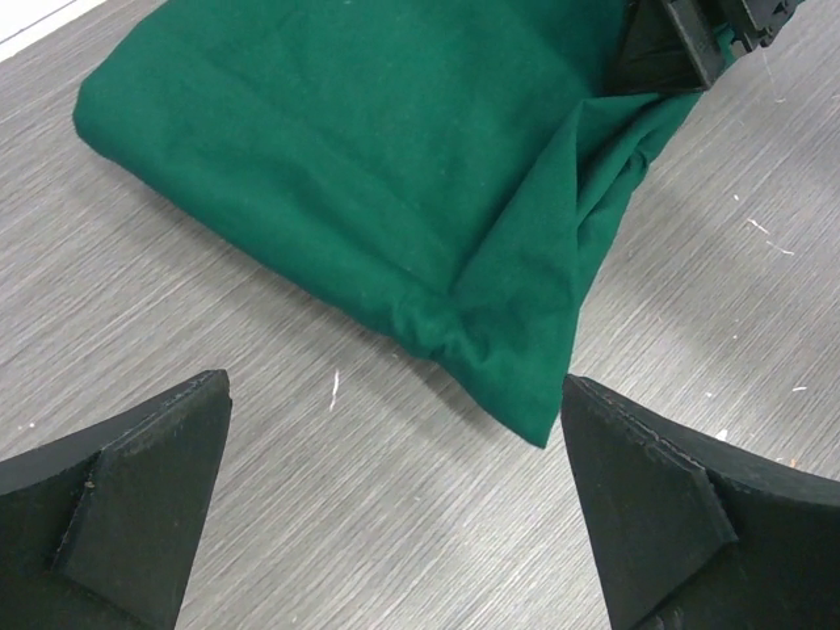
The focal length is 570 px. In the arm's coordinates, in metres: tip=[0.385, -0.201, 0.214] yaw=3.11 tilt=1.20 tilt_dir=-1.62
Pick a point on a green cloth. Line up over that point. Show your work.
Green cloth: at (394, 141)
Going straight down, the gripper lands at: (384, 456)
Gap right in the image ~ 0.002 m
Gap up in the image ~ 0.176 m
Image right, in the arm's axes = (cos(yaw), sin(yaw)) = (cos(3.11), sin(3.11)) = (-1.000, 0.032)
Image up, in the arm's axes = (-sin(yaw), cos(yaw)) = (-0.032, -1.000)
Move = gap right * image right + gap up * image up = 0.002 * (-1.000, 0.032) + 0.176 * (-0.032, -1.000) = (-0.008, -0.176) m
New position = tip + move = (0.385, -0.201) + (-0.008, -0.176) = (0.377, -0.377) m
Distance to move = sqrt((-0.008)**2 + (-0.176)**2) = 0.176 m
Lined up already (within 0.02 m)? 0.176 >= 0.02, so no
